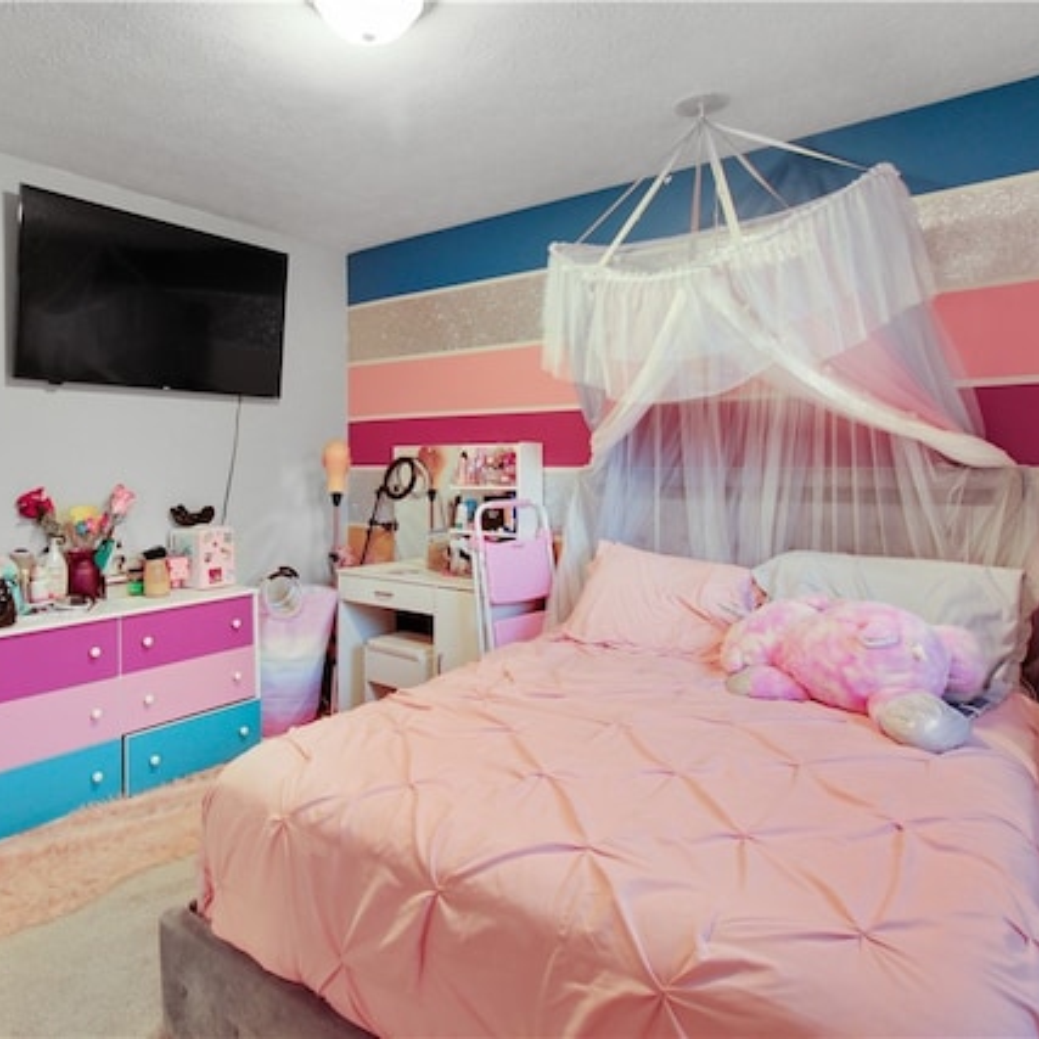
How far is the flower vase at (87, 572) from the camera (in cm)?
304.7
